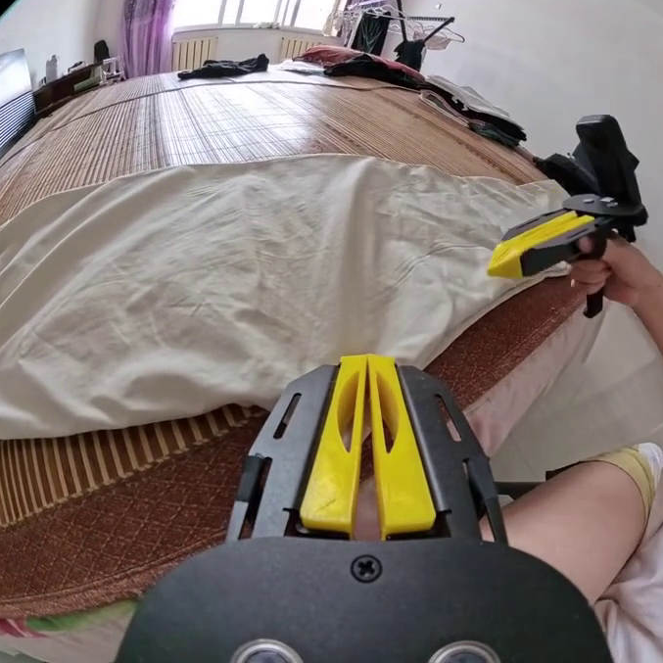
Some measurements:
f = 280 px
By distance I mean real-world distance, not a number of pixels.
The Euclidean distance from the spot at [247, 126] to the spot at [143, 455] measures 109.7 centimeters.
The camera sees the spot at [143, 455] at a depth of 27.7 centimeters.
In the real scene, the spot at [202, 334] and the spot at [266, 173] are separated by 49.3 centimeters, point to point.
